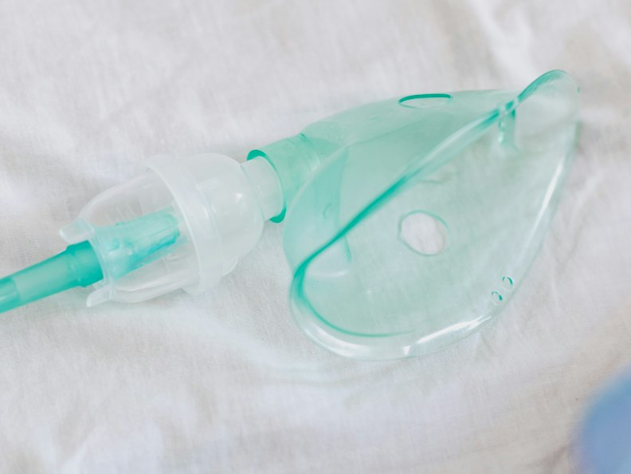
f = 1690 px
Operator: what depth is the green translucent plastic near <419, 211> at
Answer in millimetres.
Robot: Its depth is about 531 millimetres.
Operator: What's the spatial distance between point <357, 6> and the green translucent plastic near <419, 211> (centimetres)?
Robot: Somewhere around 9.1 centimetres.
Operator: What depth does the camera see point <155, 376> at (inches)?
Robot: 19.8 inches from the camera.
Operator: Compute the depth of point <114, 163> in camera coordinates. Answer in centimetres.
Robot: The camera is 54.2 centimetres from point <114, 163>.
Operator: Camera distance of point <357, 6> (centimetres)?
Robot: Close to 58.4 centimetres.
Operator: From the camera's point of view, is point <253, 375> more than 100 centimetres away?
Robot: No
